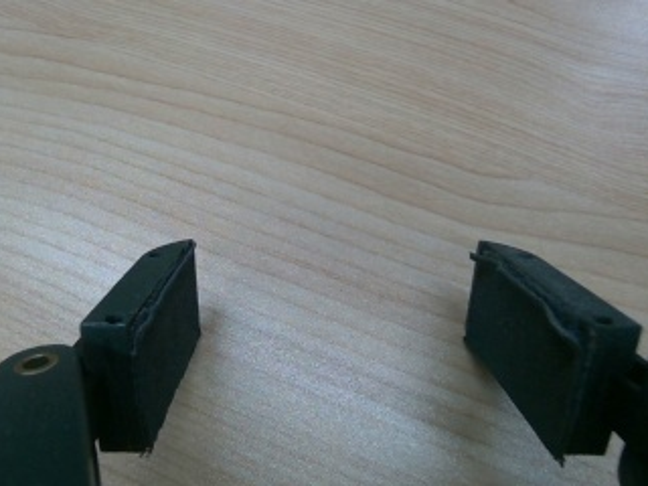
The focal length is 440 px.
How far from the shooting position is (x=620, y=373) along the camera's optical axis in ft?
0.215

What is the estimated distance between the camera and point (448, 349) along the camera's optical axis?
0.347 ft

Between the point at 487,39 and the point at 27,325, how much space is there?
0.173m

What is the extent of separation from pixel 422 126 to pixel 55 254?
0.113 m

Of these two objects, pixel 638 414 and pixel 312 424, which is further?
pixel 312 424

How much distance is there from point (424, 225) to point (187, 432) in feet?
0.257

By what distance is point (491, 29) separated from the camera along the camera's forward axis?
0.166 metres

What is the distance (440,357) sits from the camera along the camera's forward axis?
4.12 inches

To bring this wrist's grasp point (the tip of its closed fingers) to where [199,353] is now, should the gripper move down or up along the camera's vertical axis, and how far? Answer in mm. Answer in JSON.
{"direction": "down", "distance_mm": 20}

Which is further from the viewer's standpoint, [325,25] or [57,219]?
[325,25]

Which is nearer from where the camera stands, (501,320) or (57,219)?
(501,320)

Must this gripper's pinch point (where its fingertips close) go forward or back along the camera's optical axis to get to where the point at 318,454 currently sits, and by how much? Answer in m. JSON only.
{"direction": "back", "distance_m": 0.020}

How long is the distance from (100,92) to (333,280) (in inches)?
4.03

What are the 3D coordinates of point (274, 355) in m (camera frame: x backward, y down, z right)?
(-0.103, 0.026, -0.012)

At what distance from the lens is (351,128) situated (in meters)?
0.139

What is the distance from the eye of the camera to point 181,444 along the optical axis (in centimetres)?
9.2

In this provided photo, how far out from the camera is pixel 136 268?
77mm

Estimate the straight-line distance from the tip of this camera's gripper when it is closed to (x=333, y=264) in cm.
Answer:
0.3

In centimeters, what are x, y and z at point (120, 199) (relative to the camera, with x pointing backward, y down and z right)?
(-12.1, -1.2, -5.8)

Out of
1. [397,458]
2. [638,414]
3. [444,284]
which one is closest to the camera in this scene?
[638,414]

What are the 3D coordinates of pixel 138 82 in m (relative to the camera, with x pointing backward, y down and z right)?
(-0.145, -0.055, -0.063)

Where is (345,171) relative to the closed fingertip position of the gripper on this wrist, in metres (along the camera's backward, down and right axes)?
(-0.018, -0.028, 0.005)

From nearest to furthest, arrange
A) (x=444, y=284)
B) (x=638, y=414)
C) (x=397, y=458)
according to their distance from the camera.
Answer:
(x=638, y=414) → (x=397, y=458) → (x=444, y=284)

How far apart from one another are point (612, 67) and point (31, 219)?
7.60 inches

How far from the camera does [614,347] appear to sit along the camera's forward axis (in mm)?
64

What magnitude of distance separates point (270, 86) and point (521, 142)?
8.2 cm

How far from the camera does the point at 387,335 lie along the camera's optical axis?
10.7cm
